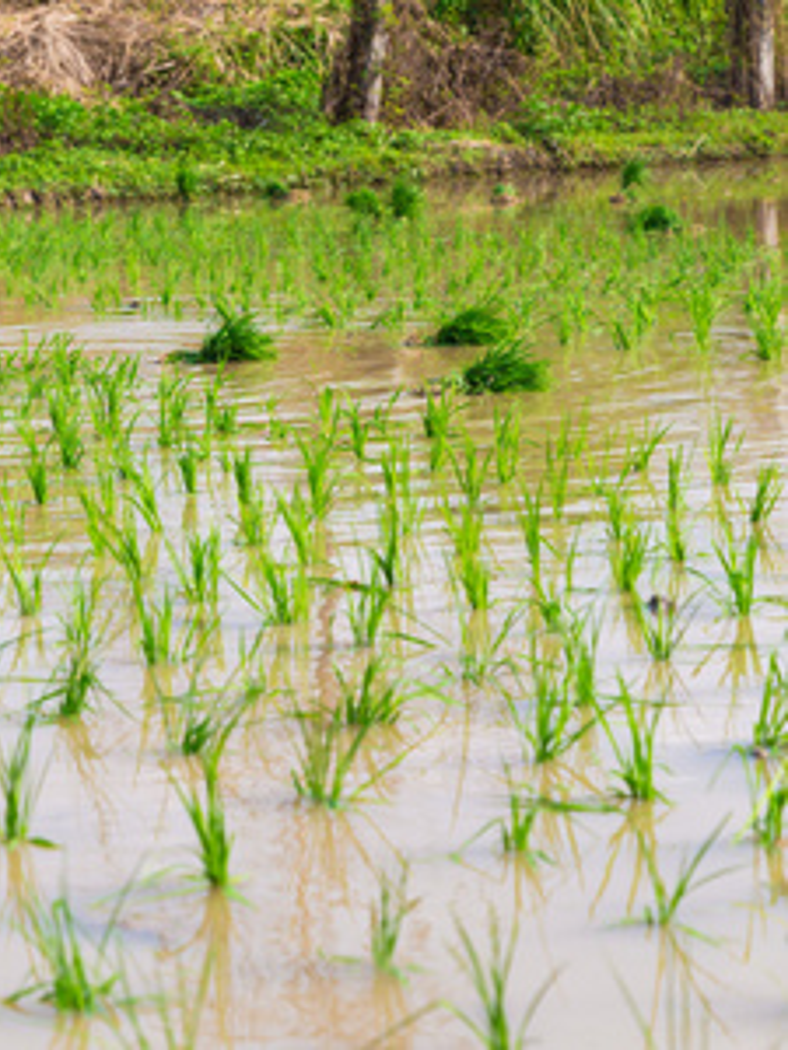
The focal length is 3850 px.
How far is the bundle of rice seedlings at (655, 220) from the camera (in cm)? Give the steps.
Edges: (629, 219), (680, 219)
Physical size: about 28.3 cm
Size in the image = 680 - 629 = 51 px
Depth = focal length * physical size / size in the image = 3850 * 28.3 / 51 = 2136.4 cm
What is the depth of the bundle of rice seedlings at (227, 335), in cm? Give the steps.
Edges: (169, 354), (275, 354)
Physical size: about 34.9 cm
Size in the image = 275 - 169 = 106 px
Depth = focal length * physical size / size in the image = 3850 * 34.9 / 106 = 1267.6 cm
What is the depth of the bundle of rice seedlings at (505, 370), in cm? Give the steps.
Edges: (462, 372), (547, 367)
Physical size: about 24.1 cm
Size in the image = sqrt((547 - 462)^2 + (372 - 367)^2) = 85 px
Depth = focal length * physical size / size in the image = 3850 * 24.1 / 85 = 1091.6 cm
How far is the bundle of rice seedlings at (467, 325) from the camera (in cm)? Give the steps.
Edges: (434, 330), (515, 330)
Physical size: about 27.4 cm
Size in the image = 515 - 434 = 81 px
Depth = focal length * physical size / size in the image = 3850 * 27.4 / 81 = 1302.3 cm
